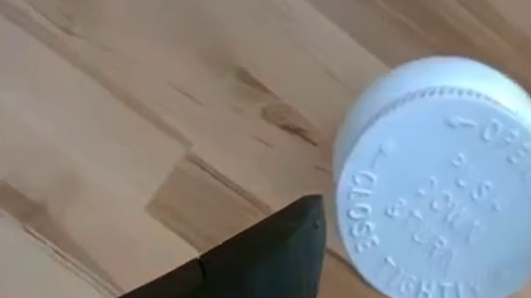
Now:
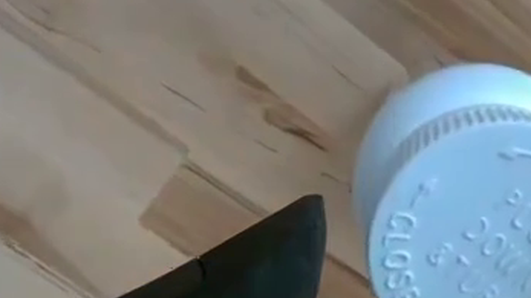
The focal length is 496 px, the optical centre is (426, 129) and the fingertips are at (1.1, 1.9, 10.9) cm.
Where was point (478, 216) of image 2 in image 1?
[428, 176]
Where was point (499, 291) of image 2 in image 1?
[447, 242]
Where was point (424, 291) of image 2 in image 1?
[382, 239]
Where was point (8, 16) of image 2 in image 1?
[34, 22]
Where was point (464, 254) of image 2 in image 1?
[416, 208]
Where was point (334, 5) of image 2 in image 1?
[325, 11]
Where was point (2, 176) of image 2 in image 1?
[21, 167]
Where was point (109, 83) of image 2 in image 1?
[121, 82]
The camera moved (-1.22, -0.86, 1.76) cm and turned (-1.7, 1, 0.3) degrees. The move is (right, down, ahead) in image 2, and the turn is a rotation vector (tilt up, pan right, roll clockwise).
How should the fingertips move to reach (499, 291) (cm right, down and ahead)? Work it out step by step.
Same point in image 1: (447, 242)
Lens distortion: small
Without the rotation = (447, 242) rotated by (1.7, -1, -0.3) degrees = (439, 226)
Shift in y = 226 - 291 = -65 px
Pixels from centre = 226 - 129 = 97 px
Depth = (focal length · move down - pixels from centre · move ahead) / shift = (496 · (-0.86) - 97 · 1.76) / (-65) = (-426.56 - 170.72) / (-65) = -597.28 / (-65) = 9.2 cm
Right of the camera = (x - centre x) · depth / focal length = (499 - 426) · 9.2 / 496 = 1.4 cm
Down from the camera = (y - centre y) · depth / focal length = (291 - 129) · 9.2 / 496 = 3.0 cm
From the fingertips = (right, down, depth) - fingertips = (1.4, 3.0, 9.2) - (1.1, 1.9, 10.9) = (0.3, 1.1, -1.7) cm
Between the fingers? yes
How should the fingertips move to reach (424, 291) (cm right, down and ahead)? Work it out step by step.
Same point in image 1: (382, 239)
Lens distortion: small
Without the rotation = (382, 239) rotated by (1.7, -1, -0.3) degrees = (374, 224)
Shift in y = 224 - 291 = -67 px
Pixels from centre = 224 - 129 = 95 px
Depth = (focal length · move down - pixels from centre · move ahead) / shift = (496 · (-0.86) - 95 · 1.76) / (-67) = (-426.56 - 167.2) / (-67) = -593.76 / (-67) = 8.9 cm
Right of the camera = (x - centre x) · depth / focal length = (424 - 426) · 8.9 / 496 = 0.0 cm
Down from the camera = (y - centre y) · depth / focal length = (291 - 129) · 8.9 / 496 = 2.9 cm
From the fingertips = (right, down, depth) - fingertips = (0.0, 2.9, 8.9) - (1.1, 1.9, 10.9) = (-1.1, 1.0, -2.0) cm
Between the fingers? yes
